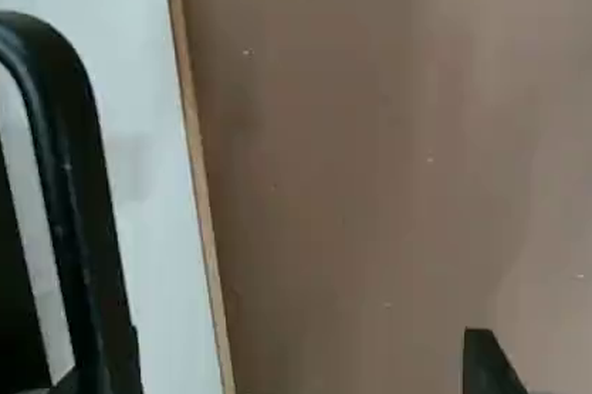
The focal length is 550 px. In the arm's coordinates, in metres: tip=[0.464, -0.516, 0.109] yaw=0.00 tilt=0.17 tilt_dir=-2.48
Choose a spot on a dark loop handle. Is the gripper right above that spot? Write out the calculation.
Dark loop handle: at (66, 179)
Going straight down, the gripper lands at: (353, 211)
Error right in the picture ≈ -0.027 m
Error up in the picture ≈ 0.062 m
Picture right, in the arm's axes = (cos(yaw), sin(yaw)) = (cos(0.00), sin(0.00)) = (1.000, 0.000)
Picture up, in the arm's axes = (-sin(yaw), cos(yaw)) = (0.000, 1.000)
Move = error right × picture right + error up × picture up = -0.027 × (1.000, 0.000) + 0.062 × (0.000, 1.000) = (-0.027, 0.062) m
New position = tip + move = (0.464, -0.516) + (-0.027, 0.062) = (0.437, -0.454) m
Distance to move = √((-0.027)² + 0.062²) = 0.068 m
Lined up (within 0.02 m)? 0.068 ≥ 0.02, so no
